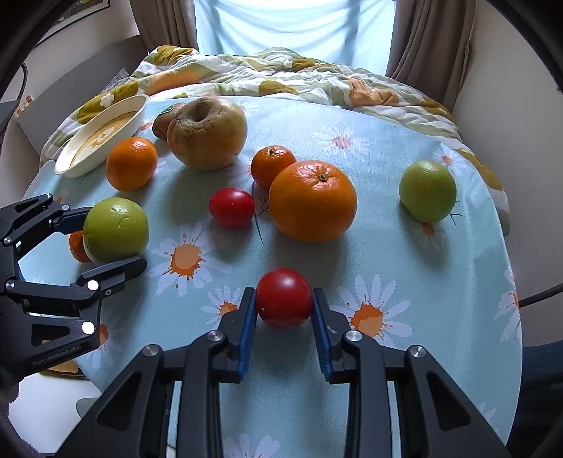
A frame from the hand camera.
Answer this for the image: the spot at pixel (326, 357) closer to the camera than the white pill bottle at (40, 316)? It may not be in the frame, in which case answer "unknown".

unknown

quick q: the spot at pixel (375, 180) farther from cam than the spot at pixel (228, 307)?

Yes.

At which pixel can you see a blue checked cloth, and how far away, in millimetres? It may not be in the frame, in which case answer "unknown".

unknown

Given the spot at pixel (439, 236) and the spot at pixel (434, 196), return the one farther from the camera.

The spot at pixel (439, 236).

